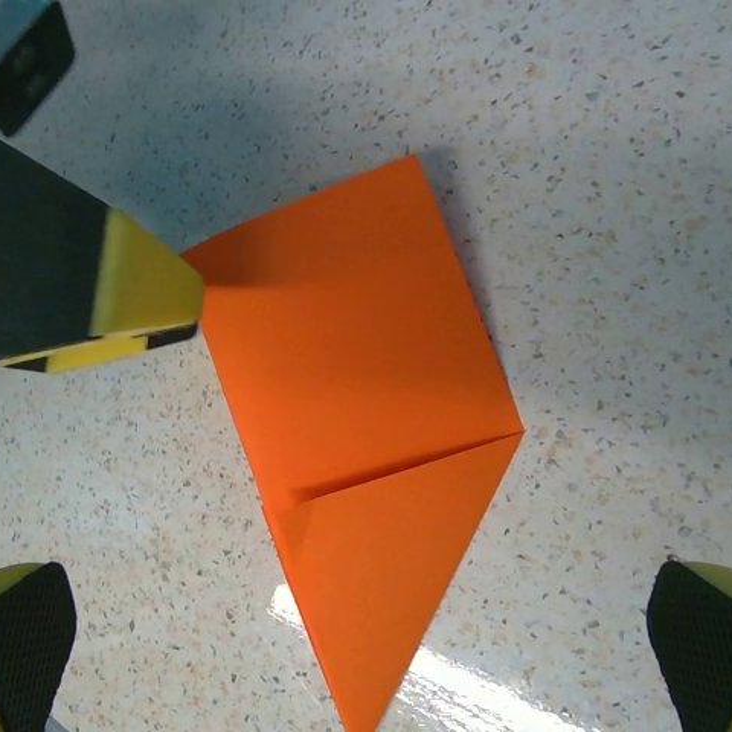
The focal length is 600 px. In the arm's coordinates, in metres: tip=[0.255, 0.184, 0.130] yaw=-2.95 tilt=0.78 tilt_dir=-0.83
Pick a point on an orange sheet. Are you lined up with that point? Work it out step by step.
Orange sheet: at (360, 374)
Going straight down, the gripper lands at: (528, 533)
Offset right in the picture ≈ -0.052 m
Offset up in the picture ≈ 0.057 m
Picture right, in the arm's axes = (cos(yaw), sin(yaw)) = (cos(-2.95), sin(-2.95)) = (-0.982, -0.190)
Picture up, in the arm's axes = (-sin(yaw), cos(yaw)) = (0.190, -0.982)
Move = offset right × picture right + offset up × picture up = -0.052 × (-0.982, -0.190) + 0.057 × (0.190, -0.982) = (0.062, -0.046) m
Goal = tip + move = (0.255, 0.184) + (0.062, -0.046) = (0.317, 0.138) m
Length of the move = √(0.062² + (-0.046)²) = 0.077 m
Lined up (within 0.02 m)? 0.077 ≥ 0.02, so no
